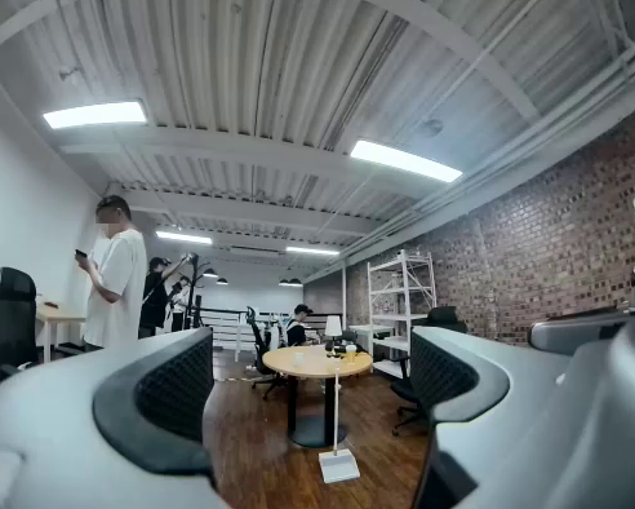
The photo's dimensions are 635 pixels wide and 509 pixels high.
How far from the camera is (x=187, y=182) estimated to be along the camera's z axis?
8.442 ft

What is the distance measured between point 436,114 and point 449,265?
6.430 ft

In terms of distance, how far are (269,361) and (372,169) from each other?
2.314 m

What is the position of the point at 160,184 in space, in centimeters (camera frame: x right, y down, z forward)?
(-257.2, -112.3, 251.6)

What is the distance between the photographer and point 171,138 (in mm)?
1514

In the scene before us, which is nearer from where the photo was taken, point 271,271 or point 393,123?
point 393,123

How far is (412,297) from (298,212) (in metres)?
2.497

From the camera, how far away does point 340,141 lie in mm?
1933

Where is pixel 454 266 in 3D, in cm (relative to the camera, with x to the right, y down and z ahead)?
(190.6, 19.3, 240.0)

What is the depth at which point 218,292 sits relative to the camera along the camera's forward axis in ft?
16.810

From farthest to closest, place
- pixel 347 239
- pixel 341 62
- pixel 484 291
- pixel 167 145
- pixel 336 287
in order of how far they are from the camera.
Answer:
pixel 336 287
pixel 347 239
pixel 484 291
pixel 167 145
pixel 341 62

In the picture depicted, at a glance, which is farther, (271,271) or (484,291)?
(271,271)

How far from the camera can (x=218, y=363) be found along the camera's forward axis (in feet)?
10.112

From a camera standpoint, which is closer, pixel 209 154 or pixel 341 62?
pixel 341 62

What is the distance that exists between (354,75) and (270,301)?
18.327ft

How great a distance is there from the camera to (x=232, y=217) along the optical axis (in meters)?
3.068

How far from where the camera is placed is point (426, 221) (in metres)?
2.971

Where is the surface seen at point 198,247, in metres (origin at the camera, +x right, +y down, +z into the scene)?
(-3.468, -0.170, 5.089)

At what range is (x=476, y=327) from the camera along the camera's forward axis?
1965 millimetres

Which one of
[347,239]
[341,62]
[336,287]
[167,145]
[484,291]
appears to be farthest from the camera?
[336,287]

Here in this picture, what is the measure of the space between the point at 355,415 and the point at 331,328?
1.062m

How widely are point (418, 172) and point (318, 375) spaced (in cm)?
181.6

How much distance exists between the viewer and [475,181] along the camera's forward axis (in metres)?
1.817
